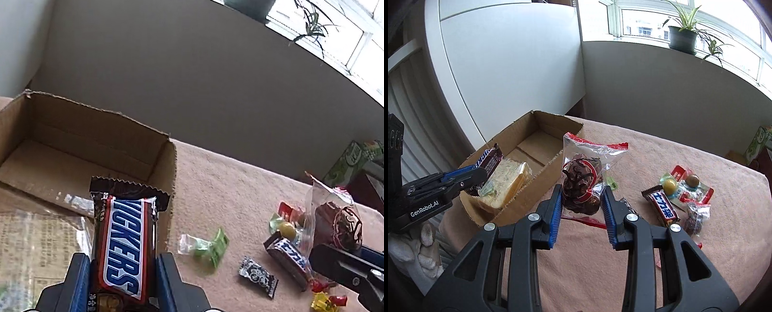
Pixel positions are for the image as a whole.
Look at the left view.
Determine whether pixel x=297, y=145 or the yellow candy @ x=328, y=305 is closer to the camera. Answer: yellow candy @ x=328, y=305
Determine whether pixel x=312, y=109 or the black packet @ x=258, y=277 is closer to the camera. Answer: black packet @ x=258, y=277
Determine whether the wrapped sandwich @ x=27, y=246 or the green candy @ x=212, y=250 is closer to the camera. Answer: wrapped sandwich
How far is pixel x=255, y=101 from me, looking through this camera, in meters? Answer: 0.904
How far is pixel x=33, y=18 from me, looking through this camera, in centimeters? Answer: 50.1
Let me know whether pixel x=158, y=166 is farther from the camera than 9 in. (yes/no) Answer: yes
